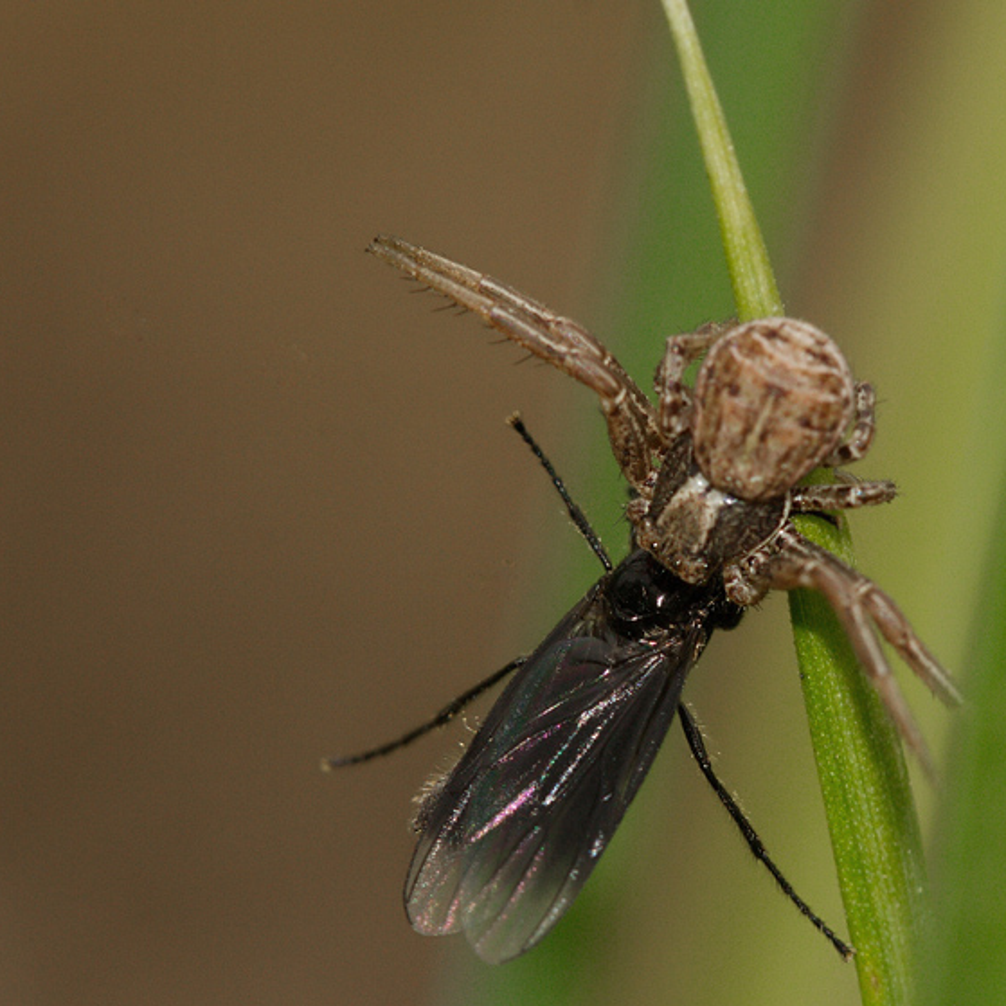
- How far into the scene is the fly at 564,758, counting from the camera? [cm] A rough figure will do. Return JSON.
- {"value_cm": 3}
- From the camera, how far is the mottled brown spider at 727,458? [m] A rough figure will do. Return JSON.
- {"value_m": 0.03}
